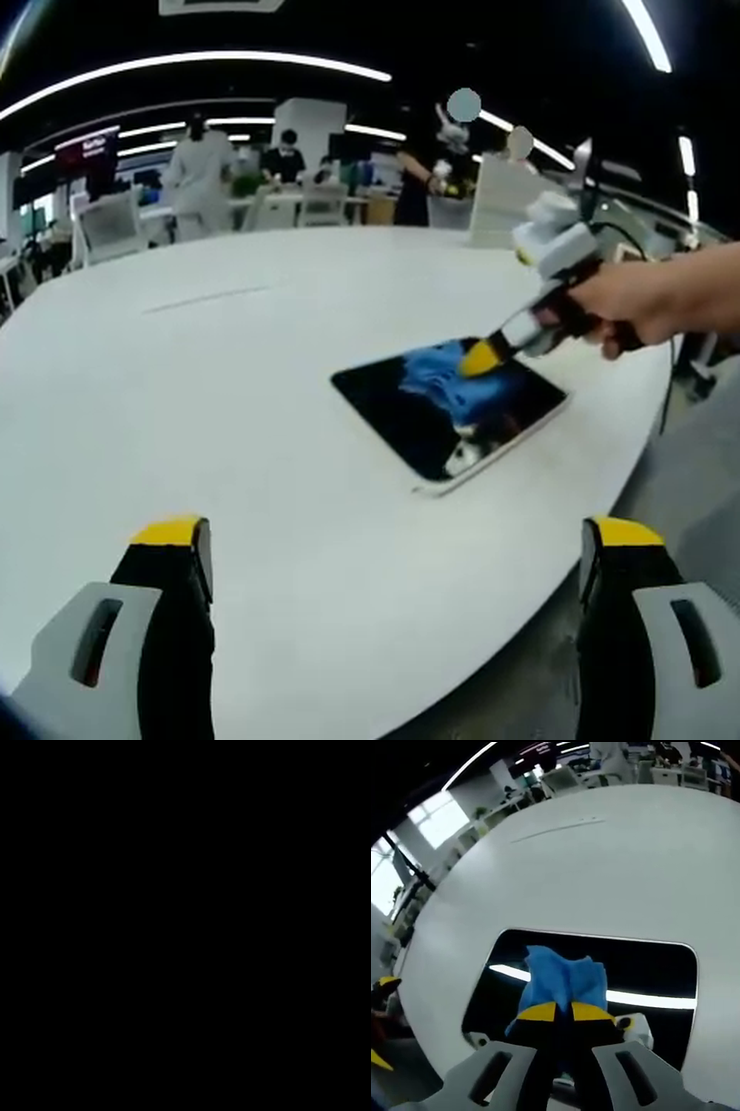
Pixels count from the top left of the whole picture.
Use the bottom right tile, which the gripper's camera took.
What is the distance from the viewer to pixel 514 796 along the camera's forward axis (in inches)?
124.01

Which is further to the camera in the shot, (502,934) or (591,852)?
(591,852)

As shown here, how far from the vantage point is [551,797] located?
159.7cm

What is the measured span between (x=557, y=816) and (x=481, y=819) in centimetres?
353.7

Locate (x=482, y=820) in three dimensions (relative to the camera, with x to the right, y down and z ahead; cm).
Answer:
(-159.2, -233.8, 274.5)

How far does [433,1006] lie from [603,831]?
46.7cm

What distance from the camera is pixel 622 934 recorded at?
151mm

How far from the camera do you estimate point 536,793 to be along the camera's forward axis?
3.130m

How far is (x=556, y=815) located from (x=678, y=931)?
1.740 ft

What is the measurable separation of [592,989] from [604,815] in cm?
41.9

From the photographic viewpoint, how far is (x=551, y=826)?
401 mm

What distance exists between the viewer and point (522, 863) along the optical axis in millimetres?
323

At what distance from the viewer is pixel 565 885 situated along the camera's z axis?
0.741 ft

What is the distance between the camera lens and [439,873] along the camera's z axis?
3.613 metres

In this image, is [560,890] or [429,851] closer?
[560,890]

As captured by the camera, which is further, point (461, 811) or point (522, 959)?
point (461, 811)

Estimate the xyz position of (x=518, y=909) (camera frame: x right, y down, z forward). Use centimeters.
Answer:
(-5.6, -2.6, 23.8)
